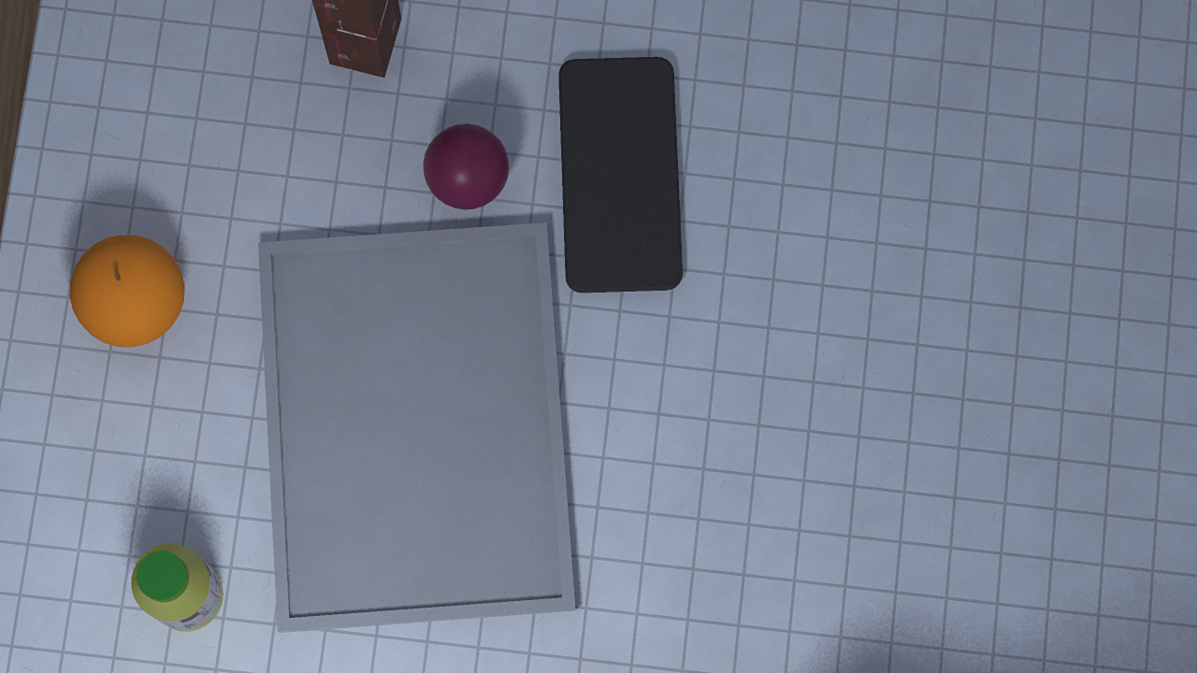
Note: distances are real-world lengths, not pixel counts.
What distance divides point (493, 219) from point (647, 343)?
133 millimetres

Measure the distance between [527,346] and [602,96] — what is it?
0.583 feet

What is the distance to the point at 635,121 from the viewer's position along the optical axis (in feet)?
5.533

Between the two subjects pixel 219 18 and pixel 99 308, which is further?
pixel 219 18

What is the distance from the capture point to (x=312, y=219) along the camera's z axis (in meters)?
1.677

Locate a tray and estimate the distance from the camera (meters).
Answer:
(414, 428), 1.645 meters

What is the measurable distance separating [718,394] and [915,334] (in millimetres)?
138

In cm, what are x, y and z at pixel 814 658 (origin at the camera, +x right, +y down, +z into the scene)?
(14.0, 20.8, 162.1)

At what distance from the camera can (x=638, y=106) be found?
5.541ft

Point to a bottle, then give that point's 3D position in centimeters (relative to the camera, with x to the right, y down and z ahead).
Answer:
[177,587], at (-25.4, 15.1, 151.5)

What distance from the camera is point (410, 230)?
5.500 ft

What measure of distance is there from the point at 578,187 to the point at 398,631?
317 millimetres

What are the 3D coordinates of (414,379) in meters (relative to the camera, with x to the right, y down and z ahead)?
(-0.121, 0.028, 1.652)

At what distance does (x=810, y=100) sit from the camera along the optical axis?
170.0 cm

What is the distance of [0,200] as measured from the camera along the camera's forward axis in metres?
2.629

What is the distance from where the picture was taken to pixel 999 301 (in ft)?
5.489

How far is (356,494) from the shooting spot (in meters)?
1.635
